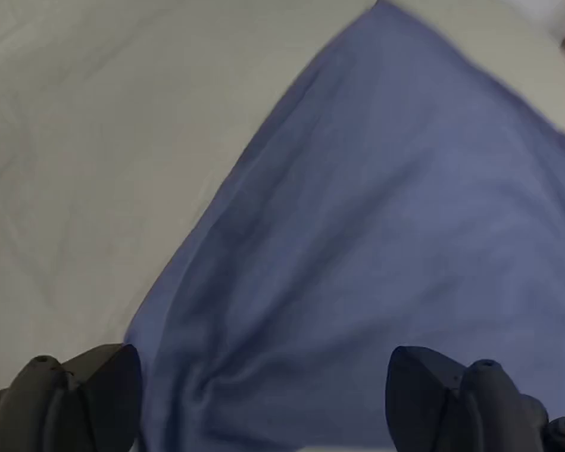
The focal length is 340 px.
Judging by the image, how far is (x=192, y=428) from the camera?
5.26 inches

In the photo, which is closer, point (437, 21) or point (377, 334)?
point (377, 334)

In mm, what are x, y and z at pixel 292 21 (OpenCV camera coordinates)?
(11, -202, 294)

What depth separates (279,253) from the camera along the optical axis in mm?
187

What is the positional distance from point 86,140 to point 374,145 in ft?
0.663

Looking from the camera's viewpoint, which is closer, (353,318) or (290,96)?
(353,318)

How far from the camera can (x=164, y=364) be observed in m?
0.142

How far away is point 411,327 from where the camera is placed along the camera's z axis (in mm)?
194

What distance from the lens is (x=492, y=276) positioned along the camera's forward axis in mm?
228

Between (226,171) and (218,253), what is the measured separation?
0.173 ft

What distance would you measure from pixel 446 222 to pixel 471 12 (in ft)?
1.815

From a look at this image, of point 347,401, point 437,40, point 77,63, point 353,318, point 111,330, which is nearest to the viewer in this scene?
point 111,330

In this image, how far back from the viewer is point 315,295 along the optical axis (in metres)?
0.184

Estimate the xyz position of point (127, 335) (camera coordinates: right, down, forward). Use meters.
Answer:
(-0.072, 0.052, 0.143)

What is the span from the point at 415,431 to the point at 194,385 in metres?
0.100

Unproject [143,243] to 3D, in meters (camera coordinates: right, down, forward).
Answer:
(-0.072, 0.010, 0.167)

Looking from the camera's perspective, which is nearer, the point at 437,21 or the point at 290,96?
the point at 290,96

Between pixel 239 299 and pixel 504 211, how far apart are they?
0.800 feet

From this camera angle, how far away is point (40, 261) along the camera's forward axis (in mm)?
144

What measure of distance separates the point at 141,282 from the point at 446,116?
0.972 ft

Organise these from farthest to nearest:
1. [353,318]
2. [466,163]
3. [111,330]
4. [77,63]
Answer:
[466,163] → [77,63] → [353,318] → [111,330]

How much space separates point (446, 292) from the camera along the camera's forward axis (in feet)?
0.690

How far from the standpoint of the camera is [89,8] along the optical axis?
0.778 feet
